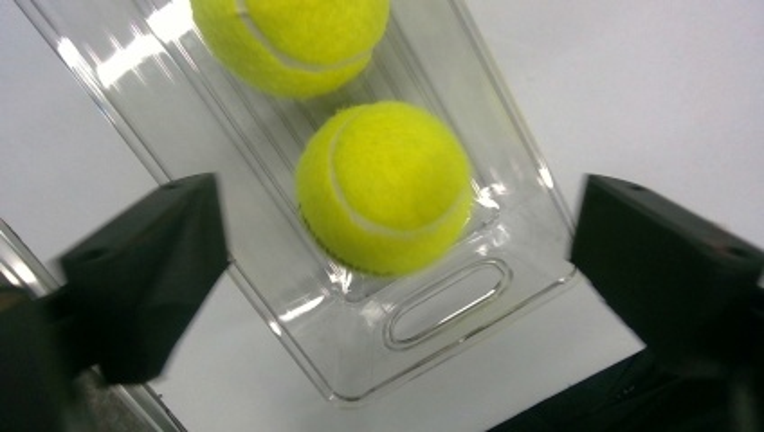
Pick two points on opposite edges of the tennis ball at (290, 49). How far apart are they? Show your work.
Actual span ≈ 5.3 cm
Edges: (209, 49), (372, 49)
Span in pixels = 372 - 209 = 163 px
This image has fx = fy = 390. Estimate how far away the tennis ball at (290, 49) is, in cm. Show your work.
Depth = focal length * actual span / span in pixels = 390 * 5.3 / 163 = 12.7 cm
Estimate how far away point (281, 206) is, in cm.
19.0
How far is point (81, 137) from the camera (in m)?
0.18
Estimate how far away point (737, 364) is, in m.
0.06
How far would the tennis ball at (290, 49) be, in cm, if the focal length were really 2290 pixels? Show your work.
Depth = focal length * actual span / span in pixels = 2290 * 5.3 / 163 = 74.5 cm
